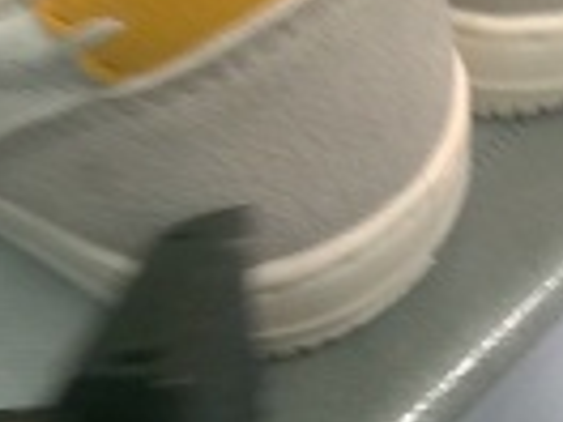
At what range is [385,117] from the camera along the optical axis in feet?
0.362

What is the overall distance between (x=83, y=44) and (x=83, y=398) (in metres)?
0.038

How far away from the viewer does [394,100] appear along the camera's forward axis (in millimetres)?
111

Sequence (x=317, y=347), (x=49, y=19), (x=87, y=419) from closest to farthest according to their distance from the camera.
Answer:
(x=87, y=419), (x=49, y=19), (x=317, y=347)

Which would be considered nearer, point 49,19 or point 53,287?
point 49,19

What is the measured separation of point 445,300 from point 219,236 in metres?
0.044

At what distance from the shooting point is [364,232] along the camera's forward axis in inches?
4.56

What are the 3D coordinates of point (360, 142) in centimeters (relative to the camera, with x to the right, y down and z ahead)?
(1.0, -0.8, 10.9)

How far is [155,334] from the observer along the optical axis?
0.076m

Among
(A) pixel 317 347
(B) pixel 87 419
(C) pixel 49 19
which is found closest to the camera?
(B) pixel 87 419

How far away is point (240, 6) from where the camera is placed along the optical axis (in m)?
0.094

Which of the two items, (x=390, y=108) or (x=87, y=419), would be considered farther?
(x=390, y=108)

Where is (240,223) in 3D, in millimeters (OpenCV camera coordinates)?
(-4, 2, 109)

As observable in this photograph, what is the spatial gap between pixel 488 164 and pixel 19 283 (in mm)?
76

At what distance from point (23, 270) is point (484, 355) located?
7.1cm

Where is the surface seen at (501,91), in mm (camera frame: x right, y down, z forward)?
(36, -19, 147)

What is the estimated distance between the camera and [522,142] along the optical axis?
5.97 inches

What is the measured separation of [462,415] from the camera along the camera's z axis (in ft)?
0.417

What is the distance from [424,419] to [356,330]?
1.7 centimetres

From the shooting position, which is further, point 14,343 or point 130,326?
point 14,343

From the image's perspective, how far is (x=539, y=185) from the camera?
0.146m

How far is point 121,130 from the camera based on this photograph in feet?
0.331
